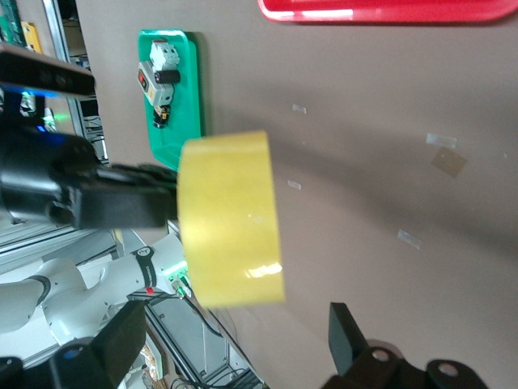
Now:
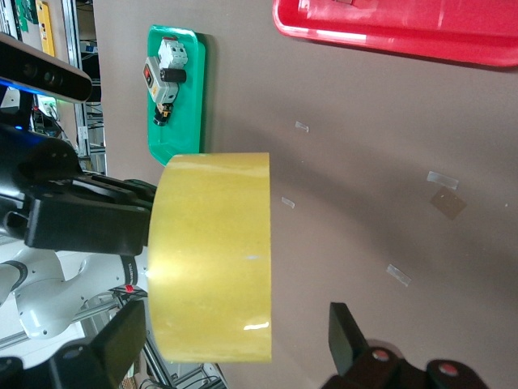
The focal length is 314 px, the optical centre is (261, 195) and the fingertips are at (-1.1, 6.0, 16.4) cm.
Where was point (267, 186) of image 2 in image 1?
[267, 161]
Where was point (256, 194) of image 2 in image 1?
[259, 167]
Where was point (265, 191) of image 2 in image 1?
[266, 165]
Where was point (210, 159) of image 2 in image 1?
[217, 141]
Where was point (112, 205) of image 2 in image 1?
[137, 188]
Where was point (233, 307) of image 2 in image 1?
[250, 259]
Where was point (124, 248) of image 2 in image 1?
[152, 225]
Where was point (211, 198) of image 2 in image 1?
[223, 175]
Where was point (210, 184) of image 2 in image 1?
[221, 163]
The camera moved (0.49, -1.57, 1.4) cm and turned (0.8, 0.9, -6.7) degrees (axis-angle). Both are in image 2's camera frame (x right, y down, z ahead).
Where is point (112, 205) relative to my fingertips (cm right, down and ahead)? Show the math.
In image 1: (137, 188)
Lens distortion: small
Corrected for the turn = (137, 188) rotated by (-0.8, -0.9, 6.7) degrees = (133, 178)
Shift in y = 178 - 205 = -27 px
Pixels from centre = 178 - 195 = -17 px
Depth = (focal length * move down - pixels from centre * move ahead) / shift = (314 * (-1.57) - (-17) * 1.4) / (-27) = (-492.98 - (-23.8)) / (-27) = -469.18 / (-27) = 17.4 cm
Right of the camera = (x - centre x) * depth / focal length = (112 - 261) * 17.4 / 314 = -8.3 cm
Down from the camera = (y - centre y) * depth / focal length = (205 - 195) * 17.4 / 314 = 0.6 cm
Offset = (right, down, depth) - fingertips = (-8.3, 0.6, 17.4) - (-1.1, 6.0, 16.4) = (-7.2, -5.4, 1.0) cm
Is that point where the fingertips would close? no
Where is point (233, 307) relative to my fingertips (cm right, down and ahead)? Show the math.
In image 1: (250, 259)
Lens distortion: small
Corrected for the turn = (250, 259) rotated by (-0.8, -0.9, 6.7) degrees = (237, 262)
Shift in y = 262 - 307 = -45 px
Pixels from centre = 262 - 195 = 67 px
Depth = (focal length * move down - pixels from centre * move ahead) / shift = (314 * (-1.57) - 67 * 1.4) / (-45) = (-492.98 - 93.8) / (-45) = -586.78 / (-45) = 13.0 cm
Right of the camera = (x - centre x) * depth / focal length = (233 - 261) * 13.0 / 314 = -1.2 cm
Down from the camera = (y - centre y) * depth / focal length = (307 - 195) * 13.0 / 314 = 4.6 cm
Offset = (right, down, depth) - fingertips = (-1.2, 4.6, 13.0) - (-1.1, 6.0, 16.4) = (-0.1, -1.4, -3.4) cm
Is that point where the fingertips would close? maybe
